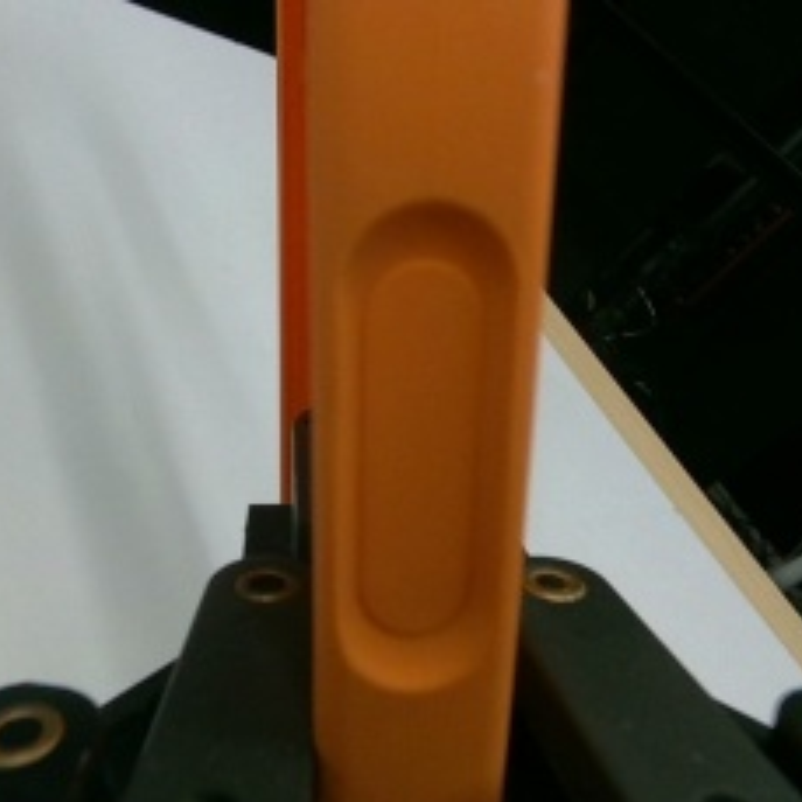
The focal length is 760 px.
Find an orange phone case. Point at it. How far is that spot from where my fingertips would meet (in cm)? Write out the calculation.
Where the fingertips would meet: at (363, 463), depth ≈ 11.2 cm
Orange phone case: at (432, 71), depth ≈ 3.9 cm
Forward = object depth - fingertip depth = 3.9 - 11.2 = -7.3 cm
Right of the fingertips ≈ -0.2 cm
Down from the fingertips ≈ -2.4 cm
Straight-line distance = sqrt(forward^2 + right^2 + down^2) = sqrt((-7.3)^2 + (-0.2)^2 + (-2.4)^2) = 7.7 cm
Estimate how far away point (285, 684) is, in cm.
6.1
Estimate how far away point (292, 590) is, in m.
0.08
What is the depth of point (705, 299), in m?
1.89
